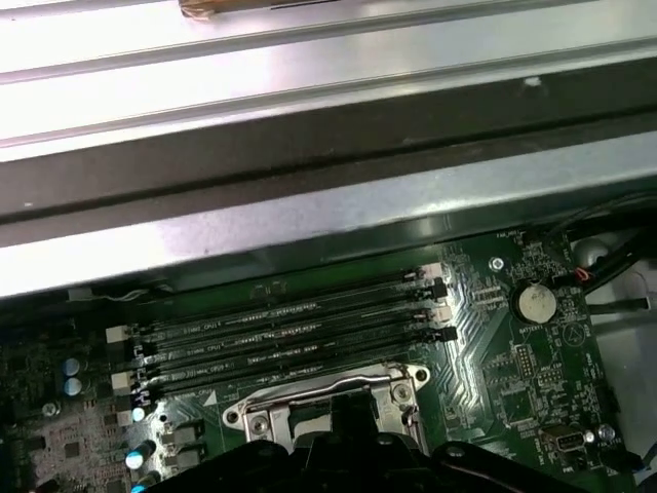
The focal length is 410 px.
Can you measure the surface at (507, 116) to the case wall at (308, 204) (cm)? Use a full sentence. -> Taking depth into account, the surface at (507, 116) and the case wall at (308, 204) are 3.3 centimeters apart.
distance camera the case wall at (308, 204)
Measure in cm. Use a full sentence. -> Looking through the camera, the case wall at (308, 204) is about 5.9 centimeters away.
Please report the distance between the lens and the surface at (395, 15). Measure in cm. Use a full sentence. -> The distance from the camera to the surface at (395, 15) comes out to 25.3 centimeters.
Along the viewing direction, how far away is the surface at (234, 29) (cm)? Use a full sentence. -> Relative to the camera, the surface at (234, 29) sits at a depth of 24.5 centimeters.
